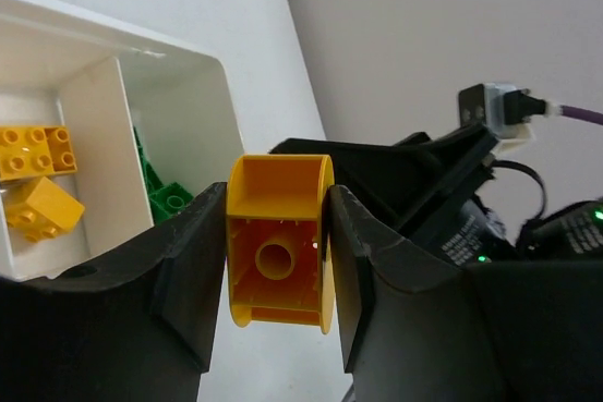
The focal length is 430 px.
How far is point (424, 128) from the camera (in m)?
0.747
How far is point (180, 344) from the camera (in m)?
0.082
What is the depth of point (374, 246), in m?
0.089
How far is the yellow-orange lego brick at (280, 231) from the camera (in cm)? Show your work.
True size: about 5.5 cm
Endpoints: (280, 155), (280, 321)
Size in the image = 321 - 155 = 166 px
Distance from the camera = focal length * true size / size in the image = 430 * 5.5 / 166 = 14.2 cm
